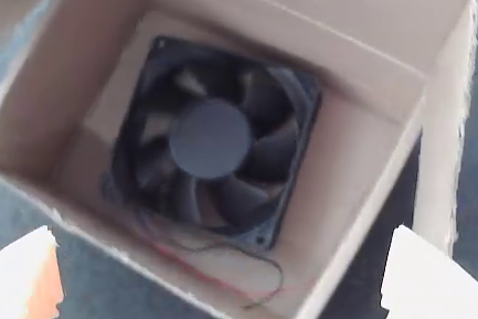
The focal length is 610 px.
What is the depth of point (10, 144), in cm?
29.1
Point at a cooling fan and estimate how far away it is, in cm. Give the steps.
Location: (211, 139)
Edges: (184, 225), (239, 55)
Size in the image = sqrt((239 - 184)^2 + (225 - 55)^2) = 179 px
Actual size ≈ 8.9 cm
Distance from the camera = focal length * actual size / size in the image = 610 * 8.9 / 179 = 30.3 cm
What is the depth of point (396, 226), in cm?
31.0
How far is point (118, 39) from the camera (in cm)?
33.8
